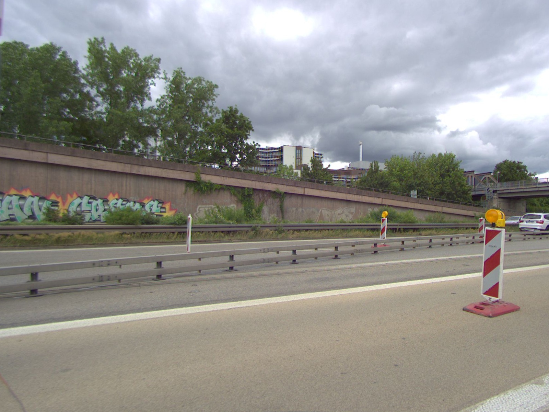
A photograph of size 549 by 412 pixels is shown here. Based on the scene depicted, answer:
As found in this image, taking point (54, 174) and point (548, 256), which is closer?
point (548, 256)

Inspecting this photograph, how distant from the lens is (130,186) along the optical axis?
26107mm

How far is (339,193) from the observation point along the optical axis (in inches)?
1345

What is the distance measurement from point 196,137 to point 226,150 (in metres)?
9.33

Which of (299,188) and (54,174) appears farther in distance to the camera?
(299,188)

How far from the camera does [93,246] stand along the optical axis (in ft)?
43.1

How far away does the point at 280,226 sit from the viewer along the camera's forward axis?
58.1 ft

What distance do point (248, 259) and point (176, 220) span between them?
7.53 m

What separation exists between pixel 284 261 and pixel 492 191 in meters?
70.6

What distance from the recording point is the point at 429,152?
68.4 meters

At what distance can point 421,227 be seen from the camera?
22593 millimetres

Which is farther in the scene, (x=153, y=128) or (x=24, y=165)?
(x=153, y=128)

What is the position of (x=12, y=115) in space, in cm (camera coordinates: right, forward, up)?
(-2527, 3448, 842)

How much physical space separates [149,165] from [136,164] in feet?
2.87

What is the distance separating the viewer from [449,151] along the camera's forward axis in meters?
65.3

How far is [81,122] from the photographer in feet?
144

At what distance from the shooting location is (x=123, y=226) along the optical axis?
14.7 m

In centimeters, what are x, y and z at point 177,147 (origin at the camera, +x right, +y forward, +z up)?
(-1154, 4118, 676)

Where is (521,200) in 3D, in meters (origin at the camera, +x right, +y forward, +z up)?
(52.74, 69.04, 1.18)

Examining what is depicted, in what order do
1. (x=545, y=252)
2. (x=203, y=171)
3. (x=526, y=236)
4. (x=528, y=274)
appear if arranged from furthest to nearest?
(x=203, y=171), (x=526, y=236), (x=545, y=252), (x=528, y=274)

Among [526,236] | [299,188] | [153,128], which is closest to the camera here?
[526,236]

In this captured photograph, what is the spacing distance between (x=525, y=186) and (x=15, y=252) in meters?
73.5

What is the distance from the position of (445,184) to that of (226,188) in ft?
148
